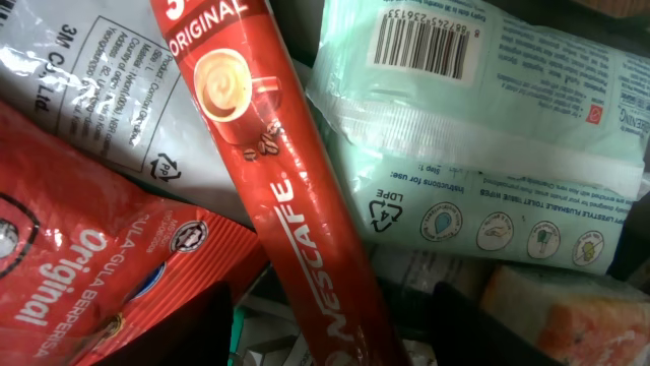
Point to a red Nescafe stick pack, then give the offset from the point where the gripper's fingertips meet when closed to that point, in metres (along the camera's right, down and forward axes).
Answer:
(272, 174), offset (-0.012, -0.036, -0.020)

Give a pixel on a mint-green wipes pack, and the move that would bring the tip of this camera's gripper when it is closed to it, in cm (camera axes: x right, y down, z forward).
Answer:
[498, 132], offset (4.8, -4.8, -0.5)

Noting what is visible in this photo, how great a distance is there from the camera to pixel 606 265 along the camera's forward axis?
11.3 centimetres

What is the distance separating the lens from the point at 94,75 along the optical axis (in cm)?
8.1

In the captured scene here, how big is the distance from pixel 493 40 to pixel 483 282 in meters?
0.082

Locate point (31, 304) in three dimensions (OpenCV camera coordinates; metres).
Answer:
(-0.061, 0.025, 0.067)

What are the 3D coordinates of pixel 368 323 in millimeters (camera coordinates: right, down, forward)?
(10, 34, 80)

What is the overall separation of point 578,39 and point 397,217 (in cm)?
7.6

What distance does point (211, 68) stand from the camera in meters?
0.074

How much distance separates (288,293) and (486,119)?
0.070 meters

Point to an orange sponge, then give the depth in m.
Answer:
[570, 315], 0.096 m

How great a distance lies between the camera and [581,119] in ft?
0.318

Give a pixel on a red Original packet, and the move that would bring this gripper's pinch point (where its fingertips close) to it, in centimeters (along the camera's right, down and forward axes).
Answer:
[91, 253], offset (-5.0, -1.9, -2.5)

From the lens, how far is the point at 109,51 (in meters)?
0.081

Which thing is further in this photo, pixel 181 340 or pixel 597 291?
pixel 597 291

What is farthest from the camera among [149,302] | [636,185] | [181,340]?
[636,185]

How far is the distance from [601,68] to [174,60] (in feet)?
0.404

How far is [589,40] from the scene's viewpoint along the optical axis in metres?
0.098

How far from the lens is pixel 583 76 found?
96 millimetres

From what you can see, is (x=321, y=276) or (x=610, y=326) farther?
(x=610, y=326)

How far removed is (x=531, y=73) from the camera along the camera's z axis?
90 millimetres
